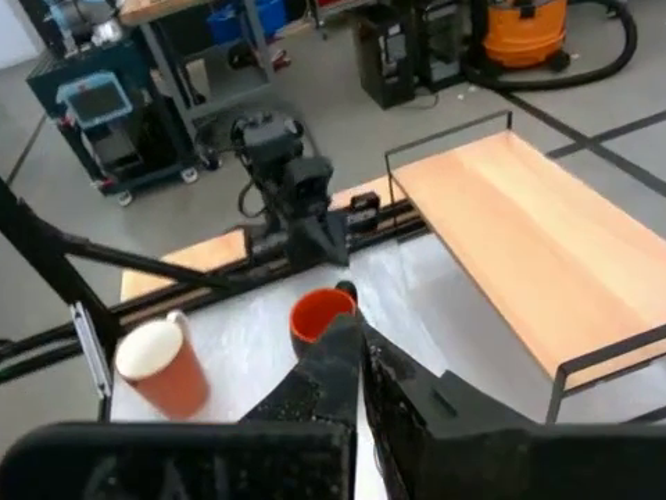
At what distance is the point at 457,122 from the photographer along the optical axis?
2632 mm

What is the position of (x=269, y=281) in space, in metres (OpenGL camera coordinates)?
(-0.111, -0.054, -0.778)

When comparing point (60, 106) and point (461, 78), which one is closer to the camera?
point (60, 106)

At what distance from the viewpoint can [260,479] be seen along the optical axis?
0.036 metres

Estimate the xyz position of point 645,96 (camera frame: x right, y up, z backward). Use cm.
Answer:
(162.9, 80.1, -243.3)

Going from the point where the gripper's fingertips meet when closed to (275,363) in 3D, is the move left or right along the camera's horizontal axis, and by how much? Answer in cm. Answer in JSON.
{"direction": "left", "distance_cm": 9.0}

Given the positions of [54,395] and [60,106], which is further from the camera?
[60,106]

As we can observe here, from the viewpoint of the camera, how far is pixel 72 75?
225.6cm

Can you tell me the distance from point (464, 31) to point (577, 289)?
2964 mm

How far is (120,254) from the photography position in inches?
25.91

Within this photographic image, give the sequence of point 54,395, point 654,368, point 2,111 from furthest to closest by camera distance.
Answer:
point 2,111
point 54,395
point 654,368

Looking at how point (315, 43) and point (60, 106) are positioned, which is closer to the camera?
point (60, 106)

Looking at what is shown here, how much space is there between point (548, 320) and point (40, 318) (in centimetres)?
240.7

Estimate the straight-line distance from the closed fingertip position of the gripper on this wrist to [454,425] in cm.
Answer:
5.3

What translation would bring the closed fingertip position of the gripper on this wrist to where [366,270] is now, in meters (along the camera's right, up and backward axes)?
(0.051, -0.015, -0.649)

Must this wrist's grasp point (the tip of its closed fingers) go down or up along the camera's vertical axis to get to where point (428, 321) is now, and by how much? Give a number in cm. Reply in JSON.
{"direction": "down", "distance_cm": 8.4}

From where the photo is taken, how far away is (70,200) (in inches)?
116.53

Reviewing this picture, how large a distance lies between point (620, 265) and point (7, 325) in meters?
2.617

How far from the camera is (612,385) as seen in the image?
0.541m

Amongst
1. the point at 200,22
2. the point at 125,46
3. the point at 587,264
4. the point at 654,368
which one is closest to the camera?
the point at 587,264

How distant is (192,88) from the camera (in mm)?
2841

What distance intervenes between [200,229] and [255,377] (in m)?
1.869

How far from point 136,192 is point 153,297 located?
2308mm

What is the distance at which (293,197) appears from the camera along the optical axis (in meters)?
0.552

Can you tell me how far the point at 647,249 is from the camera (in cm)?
48.8

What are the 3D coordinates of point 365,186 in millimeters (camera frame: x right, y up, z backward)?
(65, 128, -926)

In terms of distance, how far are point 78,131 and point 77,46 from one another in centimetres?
45.9
